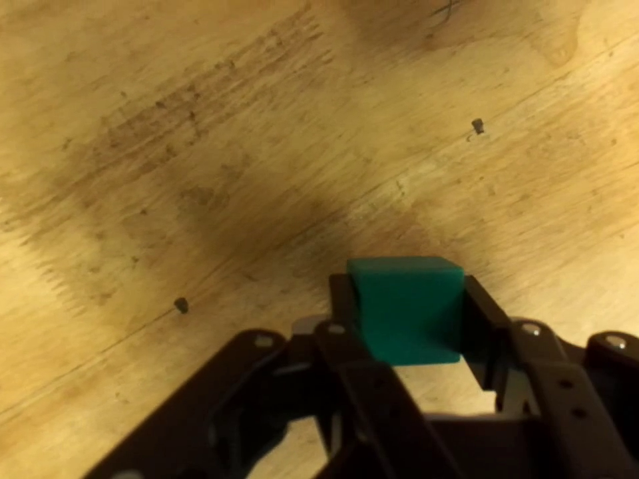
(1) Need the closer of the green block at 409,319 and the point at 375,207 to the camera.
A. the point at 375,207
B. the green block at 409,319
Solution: B.
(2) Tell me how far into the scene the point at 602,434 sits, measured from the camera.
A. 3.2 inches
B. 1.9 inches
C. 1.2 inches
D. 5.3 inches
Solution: A.
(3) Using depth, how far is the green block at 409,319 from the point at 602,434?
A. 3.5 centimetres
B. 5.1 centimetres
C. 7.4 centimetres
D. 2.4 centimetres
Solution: C.
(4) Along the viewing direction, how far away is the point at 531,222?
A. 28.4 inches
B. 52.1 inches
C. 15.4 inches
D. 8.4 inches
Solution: D.
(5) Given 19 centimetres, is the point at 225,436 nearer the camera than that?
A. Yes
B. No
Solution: A.
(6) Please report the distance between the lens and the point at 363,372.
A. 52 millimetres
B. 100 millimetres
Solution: B.
